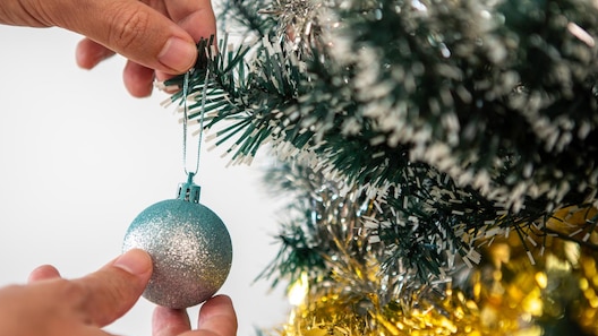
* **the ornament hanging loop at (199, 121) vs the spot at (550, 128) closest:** spot at (550, 128)
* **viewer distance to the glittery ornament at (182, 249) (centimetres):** 42.8
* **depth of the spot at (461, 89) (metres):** 0.343
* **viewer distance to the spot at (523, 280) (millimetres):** 421
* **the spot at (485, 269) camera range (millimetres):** 439
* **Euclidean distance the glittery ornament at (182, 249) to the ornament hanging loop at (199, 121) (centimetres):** 6.2
